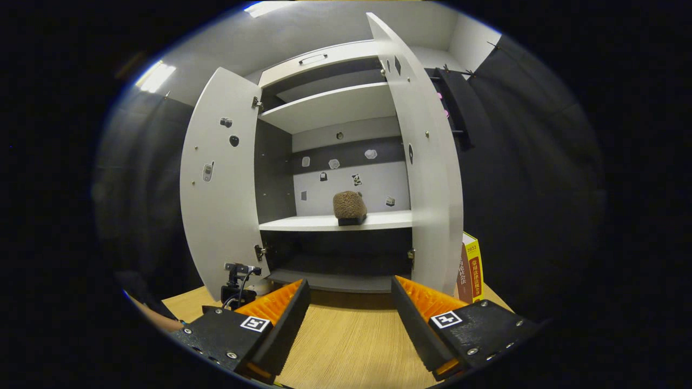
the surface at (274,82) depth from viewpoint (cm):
47.8
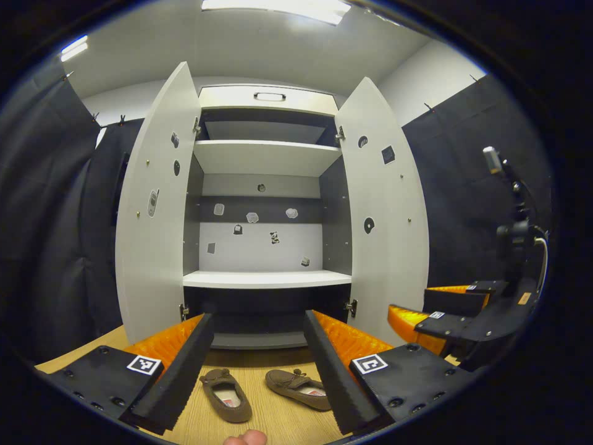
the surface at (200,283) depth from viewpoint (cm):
45.5
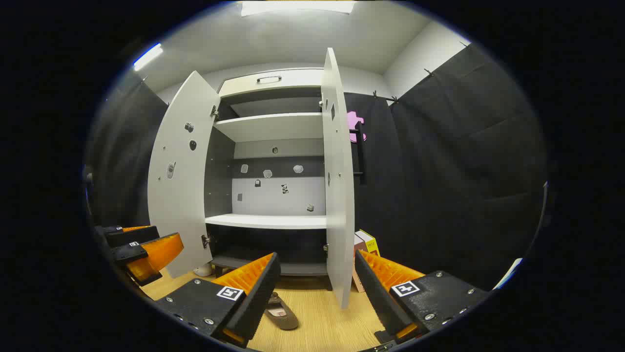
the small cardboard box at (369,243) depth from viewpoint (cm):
50.8
